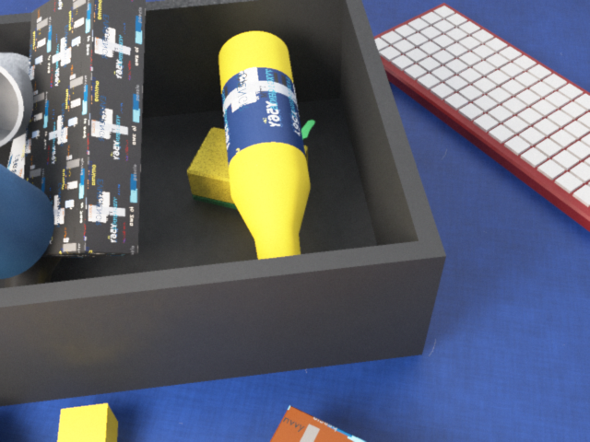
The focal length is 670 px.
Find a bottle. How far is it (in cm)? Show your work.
Pixel: (264, 141)
Endpoints: (226, 148), (302, 140)
Size in the image = sqrt((302 - 226)^2 + (148 - 140)^2) = 76 px
Actual size: about 5.8 cm
Distance from the camera = focal length * actual size / size in the image = 670 * 5.8 / 76 = 51.1 cm
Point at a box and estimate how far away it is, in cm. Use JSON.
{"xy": [88, 122], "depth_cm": 43.1}
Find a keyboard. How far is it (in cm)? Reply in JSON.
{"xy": [497, 101], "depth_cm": 63.6}
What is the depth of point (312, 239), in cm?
55.2
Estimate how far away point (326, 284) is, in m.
0.401
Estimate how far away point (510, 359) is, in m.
0.481
